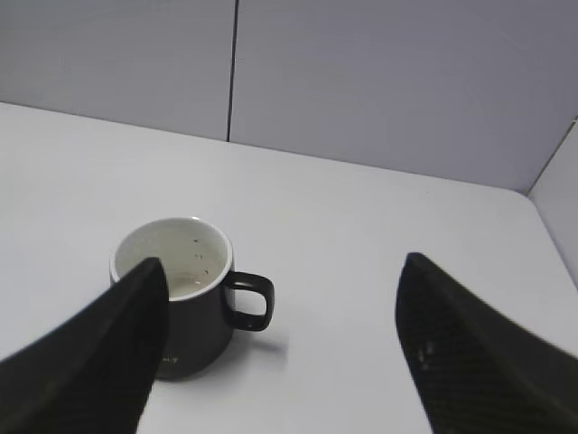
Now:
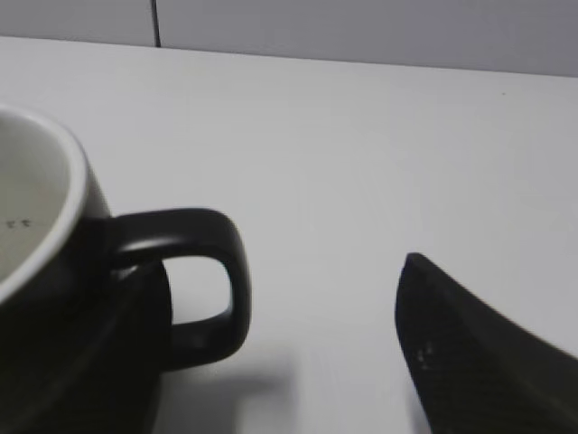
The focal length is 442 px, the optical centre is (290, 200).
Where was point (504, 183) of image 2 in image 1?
[402, 247]
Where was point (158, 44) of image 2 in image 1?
[228, 139]
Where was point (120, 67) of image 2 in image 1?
[209, 157]
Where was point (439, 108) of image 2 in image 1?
[382, 199]
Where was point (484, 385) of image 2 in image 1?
on the gripper
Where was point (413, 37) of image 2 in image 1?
[377, 152]
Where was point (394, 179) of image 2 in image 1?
[346, 238]
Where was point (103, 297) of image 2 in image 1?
on the gripper
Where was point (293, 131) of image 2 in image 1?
[299, 206]
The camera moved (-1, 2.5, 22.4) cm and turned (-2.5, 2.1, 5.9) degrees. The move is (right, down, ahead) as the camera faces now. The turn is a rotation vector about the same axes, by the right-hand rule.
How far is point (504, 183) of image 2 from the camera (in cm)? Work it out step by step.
In image 1: (402, 247)
Lens distortion: small
With the camera's turn undone = (402, 247) rotated by (2.5, -2.1, -5.9) degrees = (388, 217)
Parallax in x = 388 - 504 = -116 px
Pixels from centre = 388 - 290 = 98 px
Depth = (focal length * move right - pixels from centre * move ahead) / parallax = (442 * (-1) - 98 * 22.4) / (-116) = (-442 - 2195.2) / (-116) = -2637.2 / (-116) = 22.7 cm
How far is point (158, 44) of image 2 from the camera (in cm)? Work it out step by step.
In image 1: (228, 139)
Lens distortion: small
With the camera's turn undone = (228, 139) rotated by (2.5, -2.1, -5.9) degrees = (204, 126)
Parallax in y = 126 - 44 = 82 px
Pixels from centre = 126 - 200 = -74 px
Depth = (focal length * move down - pixels from centre * move ahead) / parallax = (442 * 2.5 - (-74) * 22.4) / 82 = (1105 - (-1657.6)) / 82 = 2762.6 / 82 = 33.7 cm
